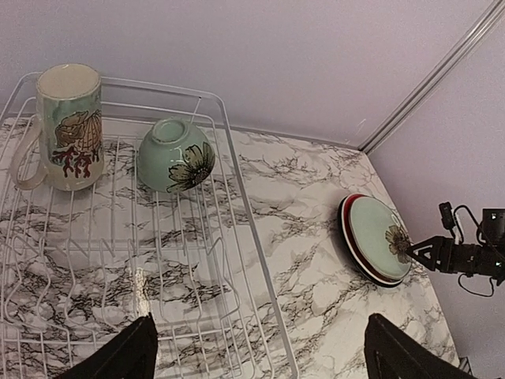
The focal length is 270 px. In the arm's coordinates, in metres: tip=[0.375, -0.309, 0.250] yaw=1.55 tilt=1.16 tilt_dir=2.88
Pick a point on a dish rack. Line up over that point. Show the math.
Dish rack: pixel (246, 238)
Going straight down, the gripper lands at: (166, 355)
Gap right in the picture ≈ 0.103 m
Gap up in the picture ≈ 0.188 m
Picture right, in the arm's axes = (cos(yaw), sin(yaw)) = (cos(1.55), sin(1.55)) = (0.021, 1.000)
Picture up, in the arm's axes = (-sin(yaw), cos(yaw)) = (-1.000, 0.021)
Move = gap right * picture right + gap up * picture up = 0.103 * (0.021, 1.000) + 0.188 * (-1.000, 0.021) = (-0.186, 0.107) m
New position = tip + move = (0.375, -0.309) + (-0.186, 0.107) = (0.189, -0.202) m
Length of the move = sqrt((-0.186)^2 + 0.107^2) = 0.215 m
Lined up to begin with (within 0.02 m)? 0.215 >= 0.02, so no
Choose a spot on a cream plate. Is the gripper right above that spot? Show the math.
Cream plate: pixel (365, 264)
Going straight down, the gripper lands at: (166, 355)
Gap right in the picture ≈ 0.324 m
Gap up in the picture ≈ 0.162 m
Picture right, in the arm's axes = (cos(yaw), sin(yaw)) = (cos(1.55), sin(1.55)) = (0.021, 1.000)
Picture up, in the arm's axes = (-sin(yaw), cos(yaw)) = (-1.000, 0.021)
Move = gap right * picture right + gap up * picture up = 0.324 * (0.021, 1.000) + 0.162 * (-1.000, 0.021) = (-0.155, 0.327) m
New position = tip + move = (0.375, -0.309) + (-0.155, 0.327) = (0.220, 0.018) m
Length of the move = sqrt((-0.155)^2 + 0.327^2) = 0.362 m
Lined up (within 0.02 m)? 0.362 >= 0.02, so no
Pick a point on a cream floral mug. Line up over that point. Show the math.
Cream floral mug: pixel (69, 127)
Going straight down, the gripper lands at: (166, 355)
Gap right in the picture ≈ -0.161 m
Gap up in the picture ≈ 0.180 m
Picture right, in the arm's axes = (cos(yaw), sin(yaw)) = (cos(1.55), sin(1.55)) = (0.021, 1.000)
Picture up, in the arm's axes = (-sin(yaw), cos(yaw)) = (-1.000, 0.021)
Move = gap right * picture right + gap up * picture up = -0.161 * (0.021, 1.000) + 0.180 * (-1.000, 0.021) = (-0.183, -0.157) m
New position = tip + move = (0.375, -0.309) + (-0.183, -0.157) = (0.192, -0.466) m
Length of the move = sqrt((-0.183)^2 + (-0.157)^2) = 0.241 m
Lined up to begin with (within 0.02 m)? 0.241 >= 0.02, so no
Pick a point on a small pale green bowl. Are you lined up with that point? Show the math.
Small pale green bowl: pixel (175, 154)
Going straight down, the gripper lands at: (166, 355)
Gap right in the picture ≈ -0.039 m (measured in the arm's xy plane; from this camera angle, the point appears right of the landing spot)
Gap up in the picture ≈ 0.230 m
Picture right, in the arm's axes = (cos(yaw), sin(yaw)) = (cos(1.55), sin(1.55)) = (0.021, 1.000)
Picture up, in the arm's axes = (-sin(yaw), cos(yaw)) = (-1.000, 0.021)
Move = gap right * picture right + gap up * picture up = -0.039 * (0.021, 1.000) + 0.230 * (-1.000, 0.021) = (-0.231, -0.034) m
New position = tip + move = (0.375, -0.309) + (-0.231, -0.034) = (0.144, -0.343) m
Length of the move = sqrt((-0.231)^2 + (-0.034)^2) = 0.233 m
Lined up (within 0.02 m)? 0.233 >= 0.02, so no
